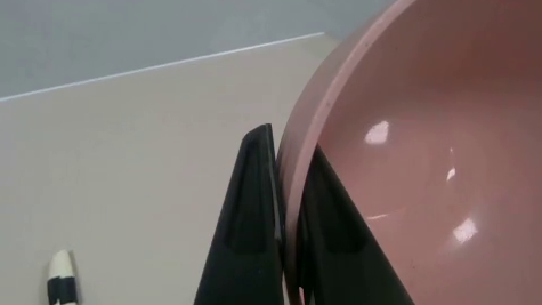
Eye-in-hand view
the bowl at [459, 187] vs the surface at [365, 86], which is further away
the bowl at [459, 187]
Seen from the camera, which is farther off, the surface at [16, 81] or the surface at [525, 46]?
the surface at [16, 81]
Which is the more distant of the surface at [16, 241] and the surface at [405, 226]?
the surface at [16, 241]
